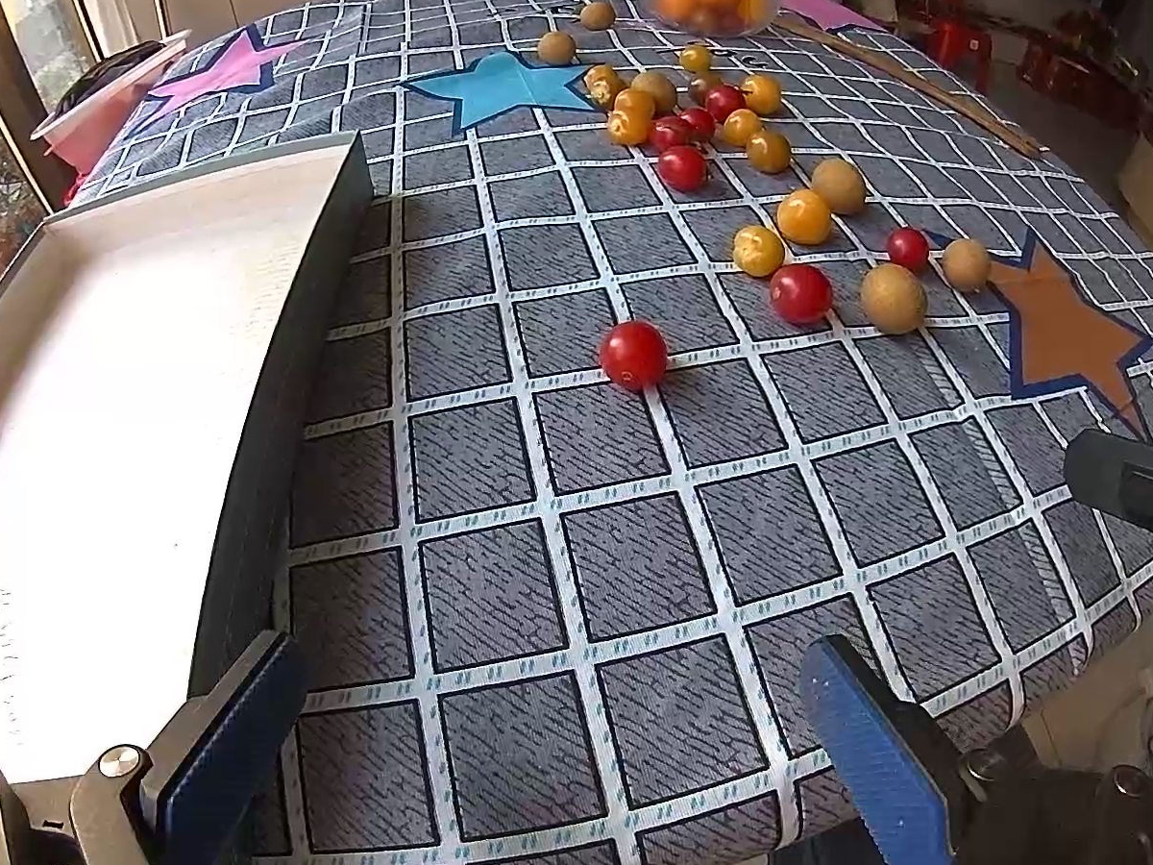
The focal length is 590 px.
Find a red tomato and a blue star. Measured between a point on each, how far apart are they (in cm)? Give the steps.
Red tomato: at (631, 353), depth ≈ 17.3 cm
Blue star: at (498, 84), depth ≈ 31.9 cm
Gap across the image ≈ 21.6 cm
Depth gap = 31.9 - 17.3 = 14.6 cm
Straight-line distance = √(gap across the image² + depth gap²) = √(21.6² + 14.6²) = 26.1 cm
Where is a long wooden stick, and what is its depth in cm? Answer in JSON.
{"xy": [871, 58], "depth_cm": 35.8}
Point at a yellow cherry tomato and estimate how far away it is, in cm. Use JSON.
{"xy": [754, 249], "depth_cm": 20.1}
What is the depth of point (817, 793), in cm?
11.7
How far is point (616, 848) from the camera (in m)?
0.12
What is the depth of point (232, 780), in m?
0.07
